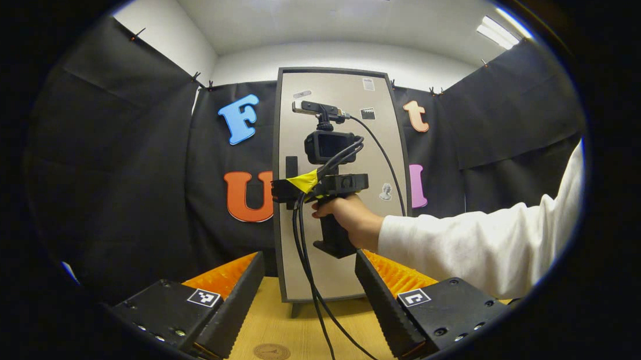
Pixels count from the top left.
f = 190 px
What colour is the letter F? Light blue
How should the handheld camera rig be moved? Hold it firmly by its grip and keep the cables from snagging.
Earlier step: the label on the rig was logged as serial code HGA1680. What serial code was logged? The logged serial code was HGA1680.
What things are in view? A hand holding a camera rig with cables, a tall cabinet, colourful letters, black curtains and gripper jaws are in view.
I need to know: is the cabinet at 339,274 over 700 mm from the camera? nope
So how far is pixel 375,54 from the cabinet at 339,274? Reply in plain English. Straight line: 2243 mm.
